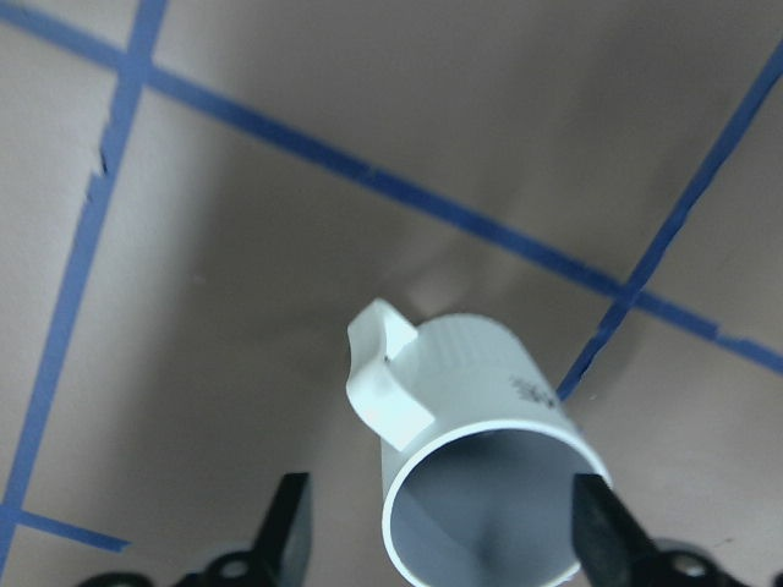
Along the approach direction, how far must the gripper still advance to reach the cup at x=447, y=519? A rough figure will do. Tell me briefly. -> Approx. 82 mm.
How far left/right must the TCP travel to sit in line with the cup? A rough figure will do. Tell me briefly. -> 10 mm right or so.
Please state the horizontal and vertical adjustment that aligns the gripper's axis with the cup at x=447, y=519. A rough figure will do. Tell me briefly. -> Move 10 mm right and 49 mm down.
